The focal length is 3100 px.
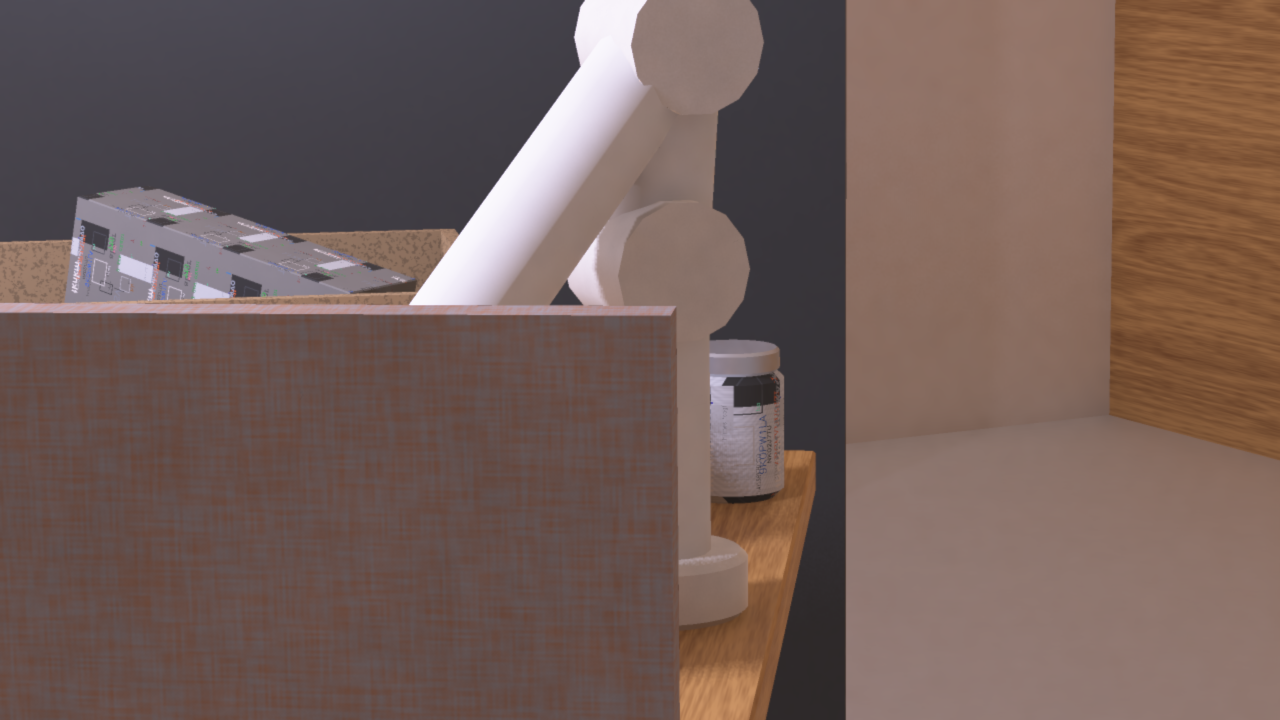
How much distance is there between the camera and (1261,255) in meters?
5.835

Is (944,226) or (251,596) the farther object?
(944,226)

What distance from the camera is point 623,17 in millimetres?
1638

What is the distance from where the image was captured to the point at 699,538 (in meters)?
1.698

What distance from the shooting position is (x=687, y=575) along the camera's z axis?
1.671 metres

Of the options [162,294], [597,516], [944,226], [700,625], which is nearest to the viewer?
[597,516]

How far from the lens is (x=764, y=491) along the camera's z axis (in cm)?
200.0

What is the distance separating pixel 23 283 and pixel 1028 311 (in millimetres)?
4345

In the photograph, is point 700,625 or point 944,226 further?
point 944,226

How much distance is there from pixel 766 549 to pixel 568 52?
698mm

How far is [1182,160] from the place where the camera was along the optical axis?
19.780 feet

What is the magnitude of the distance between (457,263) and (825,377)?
0.934 meters

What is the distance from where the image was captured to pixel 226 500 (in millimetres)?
966

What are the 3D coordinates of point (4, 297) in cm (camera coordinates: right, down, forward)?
(-41.2, -4.0, 200.9)

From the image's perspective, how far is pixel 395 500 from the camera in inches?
37.81

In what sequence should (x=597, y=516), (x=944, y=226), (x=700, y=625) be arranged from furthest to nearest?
(x=944, y=226)
(x=700, y=625)
(x=597, y=516)

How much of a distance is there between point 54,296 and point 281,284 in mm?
286

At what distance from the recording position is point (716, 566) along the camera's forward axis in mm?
1682

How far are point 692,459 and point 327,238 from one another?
1.446ft

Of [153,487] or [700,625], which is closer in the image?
[153,487]

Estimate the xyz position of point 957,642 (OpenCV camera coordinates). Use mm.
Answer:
(464, 413, 4533)

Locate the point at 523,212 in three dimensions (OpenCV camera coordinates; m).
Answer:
(-0.060, -0.075, 1.587)

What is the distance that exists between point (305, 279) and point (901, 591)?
3.154 meters
